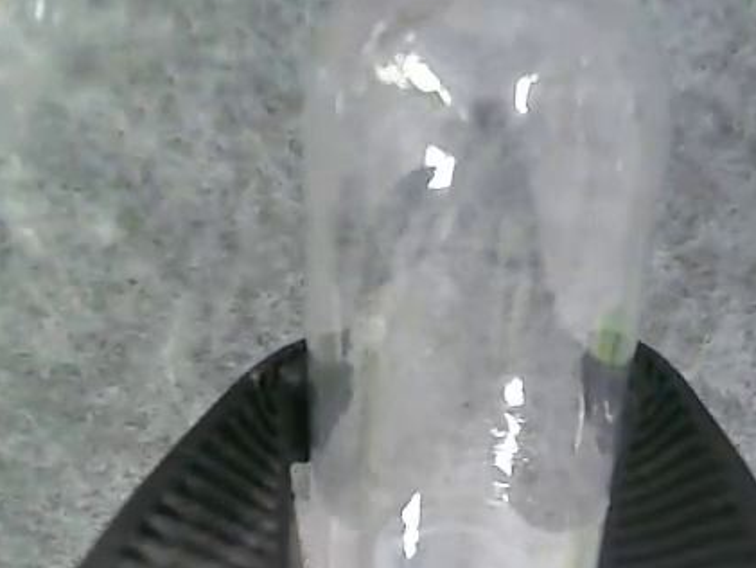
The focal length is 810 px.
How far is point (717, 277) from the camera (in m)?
0.141
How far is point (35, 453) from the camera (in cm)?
14.5
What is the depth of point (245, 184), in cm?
12.9
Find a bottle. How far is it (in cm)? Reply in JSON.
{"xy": [489, 97], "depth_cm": 11.8}
